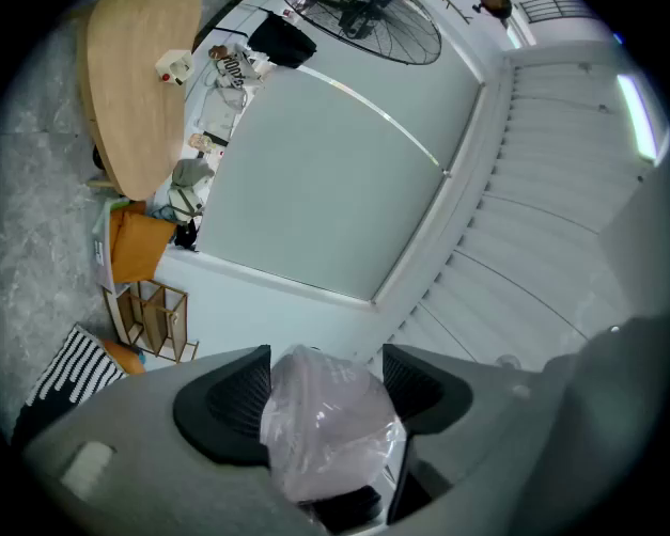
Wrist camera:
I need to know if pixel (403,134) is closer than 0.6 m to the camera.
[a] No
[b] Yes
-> a
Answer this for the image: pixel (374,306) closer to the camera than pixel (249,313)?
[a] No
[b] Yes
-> a
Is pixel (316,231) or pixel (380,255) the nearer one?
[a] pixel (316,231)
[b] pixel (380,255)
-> a
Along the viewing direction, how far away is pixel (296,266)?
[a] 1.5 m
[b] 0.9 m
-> a
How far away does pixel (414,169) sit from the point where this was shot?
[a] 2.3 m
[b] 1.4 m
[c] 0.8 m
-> b
